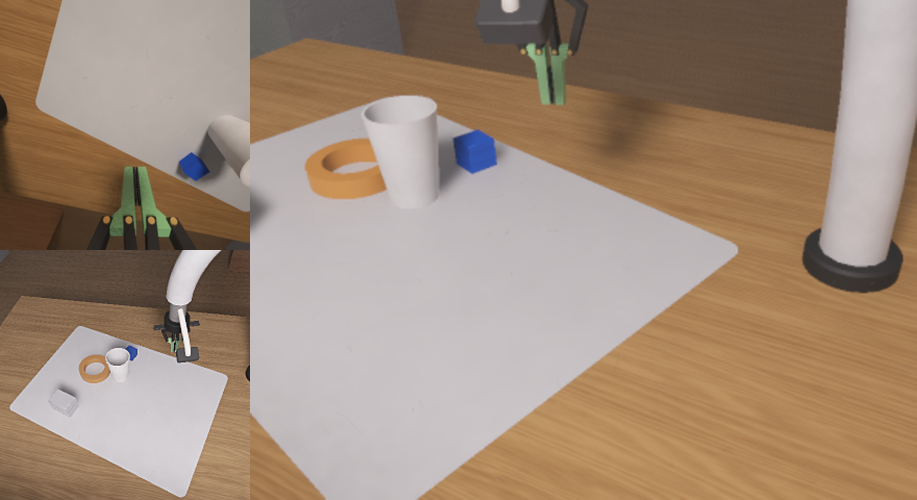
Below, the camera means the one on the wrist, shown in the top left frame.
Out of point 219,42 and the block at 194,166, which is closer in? Going with point 219,42.
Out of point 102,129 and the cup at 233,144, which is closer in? Going with the cup at 233,144.
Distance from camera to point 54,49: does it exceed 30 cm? no
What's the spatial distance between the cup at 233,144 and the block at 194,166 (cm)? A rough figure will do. Just about 10 cm.
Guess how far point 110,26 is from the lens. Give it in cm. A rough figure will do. It's 19 cm away.
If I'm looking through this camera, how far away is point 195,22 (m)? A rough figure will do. Around 0.19 m.
